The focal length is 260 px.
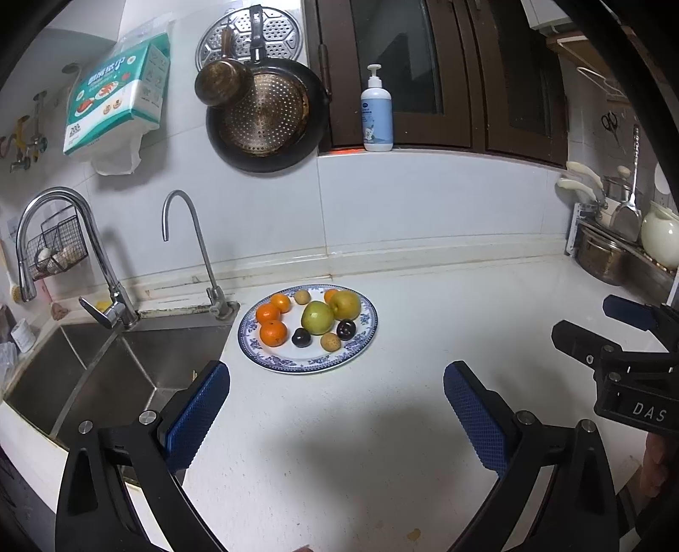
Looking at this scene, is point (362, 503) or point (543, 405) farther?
point (543, 405)

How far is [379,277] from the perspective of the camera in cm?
53.3

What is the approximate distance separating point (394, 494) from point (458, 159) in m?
0.562

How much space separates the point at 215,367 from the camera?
94 millimetres

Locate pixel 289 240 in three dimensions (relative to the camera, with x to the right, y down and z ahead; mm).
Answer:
(-95, -98, 519)

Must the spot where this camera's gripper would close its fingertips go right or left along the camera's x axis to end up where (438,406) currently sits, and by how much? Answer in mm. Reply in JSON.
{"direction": "right", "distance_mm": 114}

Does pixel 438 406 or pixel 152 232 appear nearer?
pixel 438 406

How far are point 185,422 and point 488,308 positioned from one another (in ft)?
1.502

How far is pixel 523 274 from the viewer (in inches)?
19.23

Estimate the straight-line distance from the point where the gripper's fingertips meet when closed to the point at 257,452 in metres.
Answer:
0.183

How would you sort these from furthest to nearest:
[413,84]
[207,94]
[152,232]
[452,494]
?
[152,232]
[413,84]
[207,94]
[452,494]

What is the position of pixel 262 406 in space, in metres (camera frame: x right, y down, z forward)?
(-0.088, 0.140, 0.278)

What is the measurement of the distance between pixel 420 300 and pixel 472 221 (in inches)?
9.77

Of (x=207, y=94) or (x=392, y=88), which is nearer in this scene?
(x=207, y=94)

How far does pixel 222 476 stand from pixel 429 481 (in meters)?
0.202

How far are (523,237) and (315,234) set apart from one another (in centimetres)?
52.7

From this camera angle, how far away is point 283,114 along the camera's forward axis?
357mm

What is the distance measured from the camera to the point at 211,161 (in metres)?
0.420

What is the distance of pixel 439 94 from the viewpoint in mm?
434

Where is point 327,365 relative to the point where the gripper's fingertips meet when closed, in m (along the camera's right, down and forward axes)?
(-0.011, 0.062, 0.186)

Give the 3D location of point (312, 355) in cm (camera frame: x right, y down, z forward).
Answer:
(-3.2, 9.1, 34.8)

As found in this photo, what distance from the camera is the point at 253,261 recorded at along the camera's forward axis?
536mm

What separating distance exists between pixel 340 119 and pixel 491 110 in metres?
0.376

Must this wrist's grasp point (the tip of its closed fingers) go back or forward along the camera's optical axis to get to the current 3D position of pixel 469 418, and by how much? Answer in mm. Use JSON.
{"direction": "back", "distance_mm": 53}

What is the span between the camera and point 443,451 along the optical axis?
0.674 feet

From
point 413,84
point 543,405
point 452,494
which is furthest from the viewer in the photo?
point 413,84

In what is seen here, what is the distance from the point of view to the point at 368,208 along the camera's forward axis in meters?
0.497
